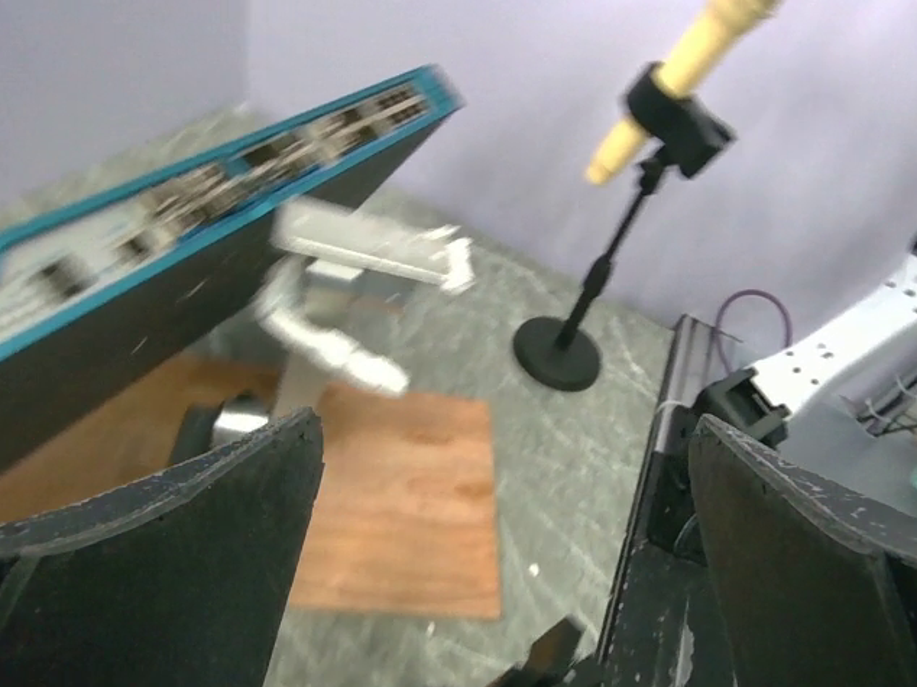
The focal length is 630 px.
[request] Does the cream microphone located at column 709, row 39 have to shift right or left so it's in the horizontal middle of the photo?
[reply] left
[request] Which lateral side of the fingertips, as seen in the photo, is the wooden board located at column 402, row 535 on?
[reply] left
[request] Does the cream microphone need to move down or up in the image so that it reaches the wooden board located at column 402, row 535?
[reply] down
